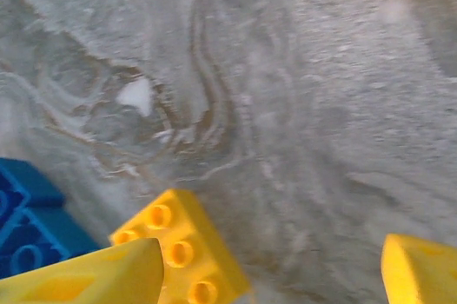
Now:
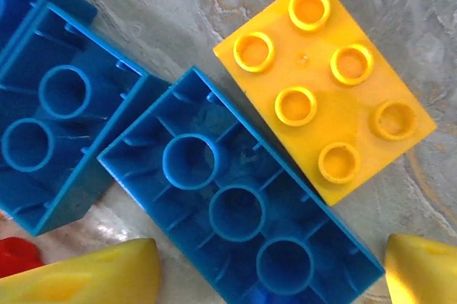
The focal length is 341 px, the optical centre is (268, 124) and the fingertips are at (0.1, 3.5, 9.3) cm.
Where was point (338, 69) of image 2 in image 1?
[171, 256]
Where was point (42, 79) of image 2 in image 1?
[15, 253]
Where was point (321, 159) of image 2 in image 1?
out of view
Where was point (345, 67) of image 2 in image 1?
[177, 255]
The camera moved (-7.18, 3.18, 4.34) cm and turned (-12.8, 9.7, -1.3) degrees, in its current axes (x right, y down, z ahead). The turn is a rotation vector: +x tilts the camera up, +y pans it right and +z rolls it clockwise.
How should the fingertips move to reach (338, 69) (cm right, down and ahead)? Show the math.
Same point in image 1: (171, 256)
Lens distortion: small
Without the rotation = (171, 256) rotated by (12.8, -9.7, 1.3) degrees = (110, 177)
Parallax in x = 110 − 338 = -228 px
Pixels from centre = 110 − 268 = -158 px
Depth = (focal length × move right − pixels from centre × move ahead) ÷ parallax = (341 × (-7.18) − (-158) × 4.34) ÷ (-228) = (-2448.38 − (-685.72)) ÷ (-228) = -1762.66 ÷ (-228) = 7.7 cm
Right of the camera = (x − centre x) × depth ÷ focal length = (338 − 268) × 7.7 ÷ 341 = 1.6 cm
Down from the camera = (y − centre y) × depth ÷ focal length = (69 − 124) × 7.7 ÷ 341 = -1.2 cm
Offset = (right, down, depth) − fingertips = (1.6, -1.2, 7.7) − (0.1, 3.5, 9.3) = (1.5, -4.7, -1.6) cm
Would the fingertips close on that exact spot? no
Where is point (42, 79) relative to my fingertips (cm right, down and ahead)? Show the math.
Same point in image 1: (15, 253)
Lens distortion: small
Without the rotation = (15, 253) rotated by (12.8, -9.7, 1.3) degrees = (-71, 177)
Parallax in x = -71 − 42 = -113 px
Pixels from centre = -71 − 268 = -339 px
Depth = (focal length × move right − pixels from centre × move ahead) ÷ parallax = (341 × (-7.18) − (-339) × 4.34) ÷ (-113) = (-2448.38 − (-1471.26)) ÷ (-113) = -977.12 ÷ (-113) = 8.6 cm
Right of the camera = (x − centre x) × depth ÷ focal length = (42 − 268) × 8.6 ÷ 341 = -5.7 cm
Down from the camera = (y − centre y) × depth ÷ focal length = (79 − 124) × 8.6 ÷ 341 = -1.1 cm
Offset = (right, down, depth) − fingertips = (-5.7, -1.1, 8.6) − (0.1, 3.5, 9.3) = (-5.8, -4.6, -0.7) cm
Would the fingertips close on that exact spot? no
